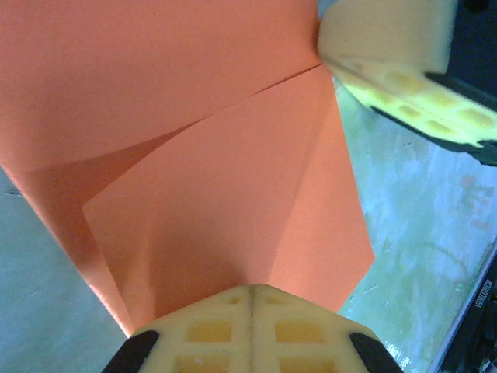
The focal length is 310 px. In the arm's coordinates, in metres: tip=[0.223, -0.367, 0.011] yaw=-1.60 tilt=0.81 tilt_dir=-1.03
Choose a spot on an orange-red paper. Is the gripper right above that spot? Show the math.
Orange-red paper: at (173, 143)
Going straight down, the gripper lands at: (250, 281)
Offset right in the image ≈ -0.026 m
Offset up in the image ≈ 0.042 m
Image right, in the arm's axes = (cos(yaw), sin(yaw)) = (cos(-1.60), sin(-1.60)) = (-0.029, -1.000)
Image up, in the arm's axes = (-sin(yaw), cos(yaw)) = (1.000, -0.029)
Move = offset right · image right + offset up · image up = -0.026 · (-0.029, -1.000) + 0.042 · (1.000, -0.029) = (0.043, 0.025) m
Target = tip + move = (0.223, -0.367) + (0.043, 0.025) = (0.266, -0.342) m
Length of the move = √(0.043² + 0.025²) = 0.050 m
Lined up (within 0.02 m)? 0.050 ≥ 0.02, so no
